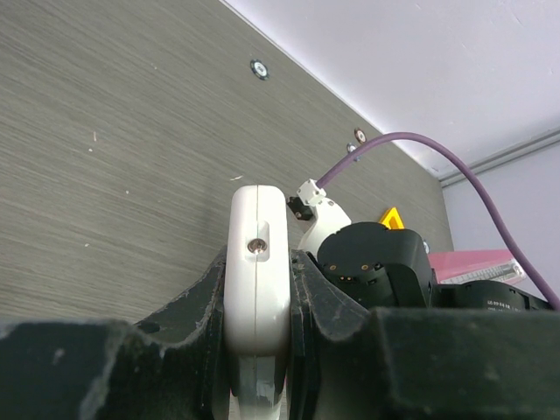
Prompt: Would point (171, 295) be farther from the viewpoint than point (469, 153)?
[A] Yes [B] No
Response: B

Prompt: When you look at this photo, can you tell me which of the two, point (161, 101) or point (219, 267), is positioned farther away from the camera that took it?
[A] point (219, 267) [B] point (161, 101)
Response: B

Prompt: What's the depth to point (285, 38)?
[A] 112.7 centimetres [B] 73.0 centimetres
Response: B

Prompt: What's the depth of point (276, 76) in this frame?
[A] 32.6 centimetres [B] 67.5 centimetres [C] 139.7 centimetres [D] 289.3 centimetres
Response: B

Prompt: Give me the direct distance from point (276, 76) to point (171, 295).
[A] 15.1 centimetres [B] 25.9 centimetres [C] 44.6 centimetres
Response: C

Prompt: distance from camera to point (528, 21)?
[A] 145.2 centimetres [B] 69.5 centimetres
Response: B

